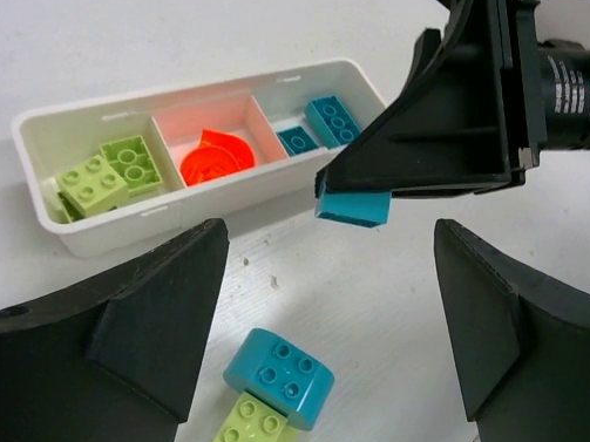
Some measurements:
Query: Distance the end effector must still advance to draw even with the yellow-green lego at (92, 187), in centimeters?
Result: 10.2cm.
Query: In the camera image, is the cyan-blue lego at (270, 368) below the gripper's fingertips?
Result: Yes.
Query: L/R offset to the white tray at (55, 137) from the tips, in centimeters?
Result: 20.5cm left.
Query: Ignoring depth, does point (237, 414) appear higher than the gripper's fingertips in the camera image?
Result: No.
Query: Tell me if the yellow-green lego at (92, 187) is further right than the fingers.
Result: No.
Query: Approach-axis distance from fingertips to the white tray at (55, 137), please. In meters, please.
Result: 0.144m.
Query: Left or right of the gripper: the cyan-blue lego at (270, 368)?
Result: Left.
